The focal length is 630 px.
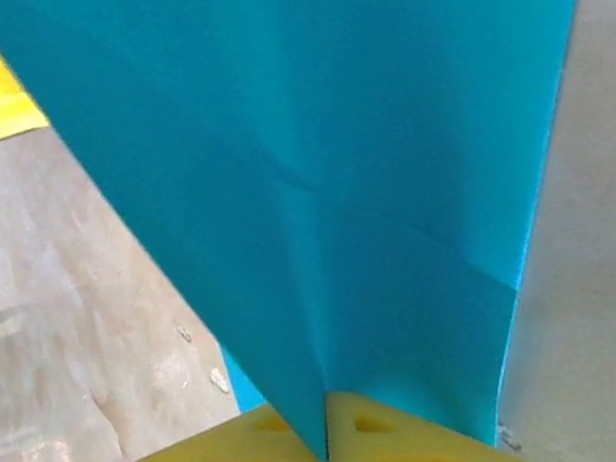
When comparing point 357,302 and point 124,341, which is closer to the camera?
point 357,302

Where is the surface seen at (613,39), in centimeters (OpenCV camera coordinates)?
(3.5, -2.2, 7.0)

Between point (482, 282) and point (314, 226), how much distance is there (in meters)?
0.024

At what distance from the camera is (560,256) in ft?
0.256

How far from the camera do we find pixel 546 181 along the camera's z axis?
7.8 cm

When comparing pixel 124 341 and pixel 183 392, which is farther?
pixel 124 341

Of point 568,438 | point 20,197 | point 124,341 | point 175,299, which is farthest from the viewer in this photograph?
point 20,197

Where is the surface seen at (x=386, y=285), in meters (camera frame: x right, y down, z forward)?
(0.011, 0.008, 0.091)

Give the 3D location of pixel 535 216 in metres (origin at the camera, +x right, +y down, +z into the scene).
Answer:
(0.029, -0.002, 0.080)

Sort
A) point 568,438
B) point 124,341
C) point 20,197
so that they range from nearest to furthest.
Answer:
1. point 568,438
2. point 124,341
3. point 20,197

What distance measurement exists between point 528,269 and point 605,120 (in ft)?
0.070

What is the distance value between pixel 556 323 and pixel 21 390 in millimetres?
227

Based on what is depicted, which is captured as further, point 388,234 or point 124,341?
point 124,341

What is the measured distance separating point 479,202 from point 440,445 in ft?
0.102

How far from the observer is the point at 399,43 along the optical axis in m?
0.083

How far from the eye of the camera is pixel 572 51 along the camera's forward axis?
0.074m

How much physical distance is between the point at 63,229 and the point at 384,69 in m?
0.152

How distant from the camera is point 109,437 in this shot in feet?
0.617

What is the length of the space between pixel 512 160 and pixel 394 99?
0.018 m

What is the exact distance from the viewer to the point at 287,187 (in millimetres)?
87

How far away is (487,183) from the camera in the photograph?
82 millimetres

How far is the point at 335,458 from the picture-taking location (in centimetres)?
7.2

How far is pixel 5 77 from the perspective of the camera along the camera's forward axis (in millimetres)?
100
